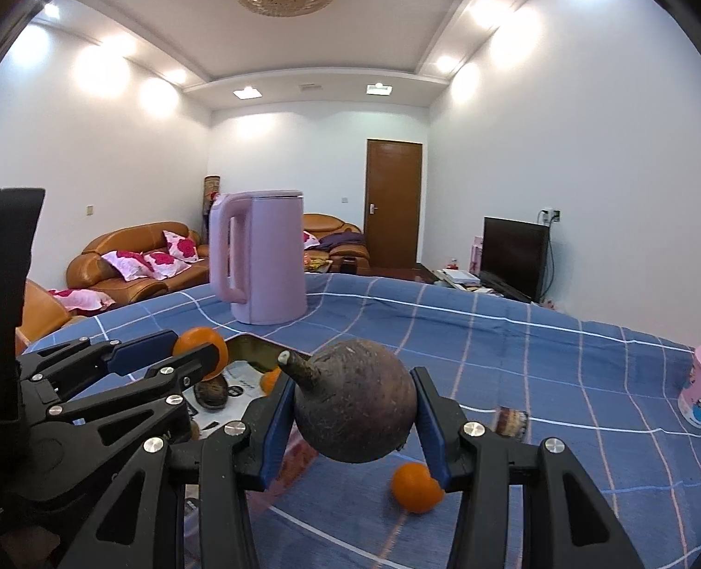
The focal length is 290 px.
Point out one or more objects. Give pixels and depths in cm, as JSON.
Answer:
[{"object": "loose orange", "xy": [416, 487], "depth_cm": 14.1}, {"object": "dark brown stemmed fruit", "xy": [356, 407], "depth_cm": 8.1}]

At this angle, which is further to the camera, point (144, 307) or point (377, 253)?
point (377, 253)

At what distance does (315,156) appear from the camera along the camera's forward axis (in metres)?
4.026

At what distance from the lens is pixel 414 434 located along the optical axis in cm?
21.8

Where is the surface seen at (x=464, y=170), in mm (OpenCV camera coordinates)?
(1216, -1232, 2702)

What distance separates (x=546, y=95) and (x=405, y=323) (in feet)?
6.241

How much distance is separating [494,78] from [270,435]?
2863 mm

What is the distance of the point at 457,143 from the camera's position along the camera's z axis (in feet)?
9.261

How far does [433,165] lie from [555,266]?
9.648ft

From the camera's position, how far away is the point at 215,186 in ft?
13.084

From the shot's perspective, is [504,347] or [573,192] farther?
[573,192]

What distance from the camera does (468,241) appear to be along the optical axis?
2.673 meters

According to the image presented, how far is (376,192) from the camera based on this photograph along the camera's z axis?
4194mm

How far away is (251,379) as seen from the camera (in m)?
0.288

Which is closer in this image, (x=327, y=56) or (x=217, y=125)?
(x=327, y=56)

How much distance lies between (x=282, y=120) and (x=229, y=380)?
4.599m

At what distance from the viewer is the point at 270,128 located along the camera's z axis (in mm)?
3891

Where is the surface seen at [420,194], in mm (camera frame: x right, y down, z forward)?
(1099, -1418, 4226)
